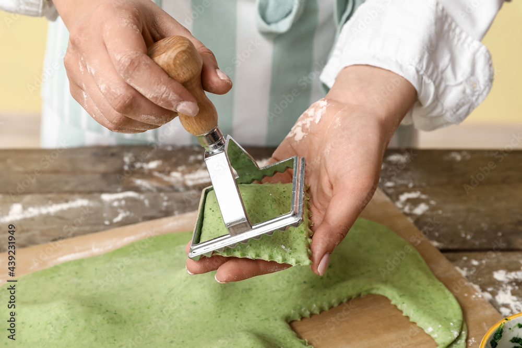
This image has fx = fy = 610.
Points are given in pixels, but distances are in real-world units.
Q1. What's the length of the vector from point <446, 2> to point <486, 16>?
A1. 1.4 in.

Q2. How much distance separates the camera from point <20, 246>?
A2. 19.4 in.

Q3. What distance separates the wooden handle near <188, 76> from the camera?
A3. 12.7 in.

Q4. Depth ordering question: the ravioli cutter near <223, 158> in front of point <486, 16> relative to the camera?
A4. Yes.

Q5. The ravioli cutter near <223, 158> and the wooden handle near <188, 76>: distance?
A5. 2.1 in.

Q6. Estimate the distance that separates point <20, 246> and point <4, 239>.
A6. 0.6 in.

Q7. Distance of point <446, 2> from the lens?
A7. 19.0 in.

